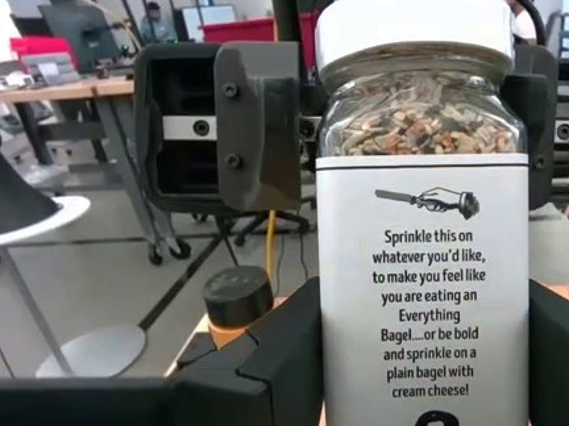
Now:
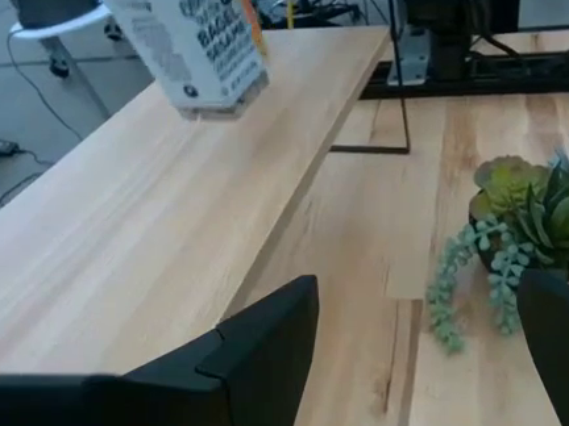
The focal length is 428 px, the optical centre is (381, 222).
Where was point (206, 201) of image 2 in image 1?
out of view
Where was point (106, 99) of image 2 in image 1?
[38, 290]
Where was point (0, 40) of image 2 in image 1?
out of view
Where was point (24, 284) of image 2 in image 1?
out of view
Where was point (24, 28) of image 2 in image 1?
out of view
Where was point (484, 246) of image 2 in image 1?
out of view
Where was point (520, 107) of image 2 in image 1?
hidden
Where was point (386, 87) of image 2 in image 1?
hidden
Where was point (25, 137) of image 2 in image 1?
out of view
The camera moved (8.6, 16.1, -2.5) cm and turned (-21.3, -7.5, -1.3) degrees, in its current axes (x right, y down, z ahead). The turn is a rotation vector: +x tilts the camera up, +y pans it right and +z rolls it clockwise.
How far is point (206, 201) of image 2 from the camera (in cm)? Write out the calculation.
Same point in image 1: out of view, so can't triangulate
Depth by eye ≈ 24.9 cm
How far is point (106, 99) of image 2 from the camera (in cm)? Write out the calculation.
Same point in image 1: (38, 290)
Lens distortion: too large to triangulate
Depth by eye ≈ 243.1 cm
